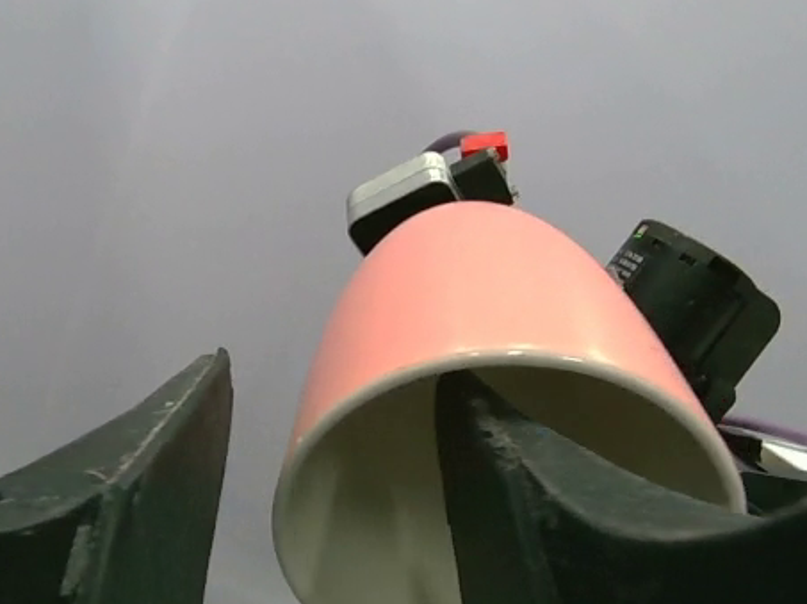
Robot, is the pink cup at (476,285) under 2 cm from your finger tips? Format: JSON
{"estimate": false}
